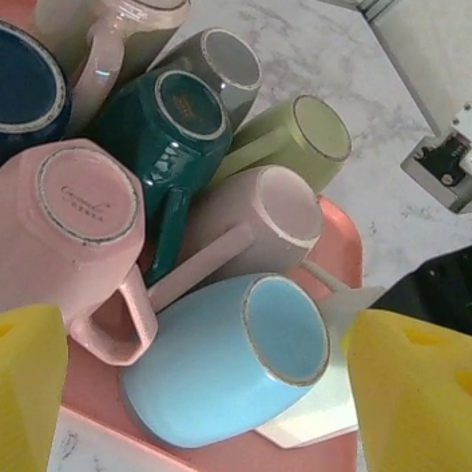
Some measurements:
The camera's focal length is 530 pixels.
Setting something down next to the handle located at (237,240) but not between the pink mug located at (50,233) and the handle, which side of the handle should it go, right or left?
[A] left [B] right
[B]

A vertical partition drawn in the image halfway between the handle and the pink mug located at (50,233) splits the picture in two. Which part holds the handle: left or right?
[A] right [B] left
[A]

A scan reads the image's pixels row by row starting from the bottom. Which does it reach first, the handle or the light blue mug located at (237,353)?
[A] the handle [B] the light blue mug
[B]

Making a collage where they overlap and the real depth order is kept, which of the pink mug located at (50,233) or the handle goes behind?
[A] the handle [B] the pink mug
[A]

